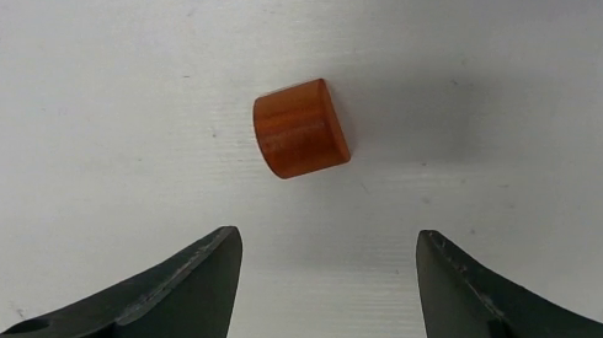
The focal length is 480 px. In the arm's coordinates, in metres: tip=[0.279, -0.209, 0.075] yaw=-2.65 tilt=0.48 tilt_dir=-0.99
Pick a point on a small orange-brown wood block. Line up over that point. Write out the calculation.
Small orange-brown wood block: at (299, 135)
Going straight down, the gripper lands at: (339, 169)
Offset right in the picture ≈ -0.013 m
Offset up in the picture ≈ 0.020 m
Picture right, in the arm's axes = (cos(yaw), sin(yaw)) = (cos(-2.65), sin(-2.65)) = (-0.882, -0.472)
Picture up, in the arm's axes = (-sin(yaw), cos(yaw)) = (0.472, -0.882)
Move = offset right × picture right + offset up × picture up = -0.013 × (-0.882, -0.472) + 0.020 × (0.472, -0.882) = (0.021, -0.012) m
Target = tip + move = (0.279, -0.209) + (0.021, -0.012) = (0.300, -0.221) m
Length of the move = √(0.021² + (-0.012)²) = 0.024 m
Lined up to begin with (within 0.02 m)? 0.024 ≥ 0.02, so no
